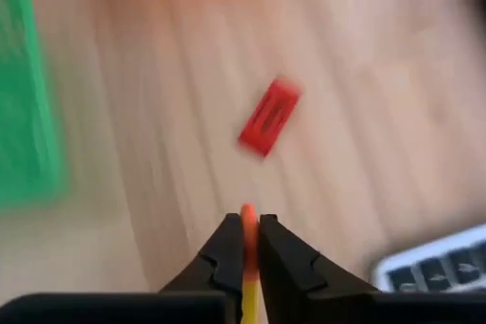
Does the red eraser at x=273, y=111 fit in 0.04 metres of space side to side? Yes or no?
Yes.
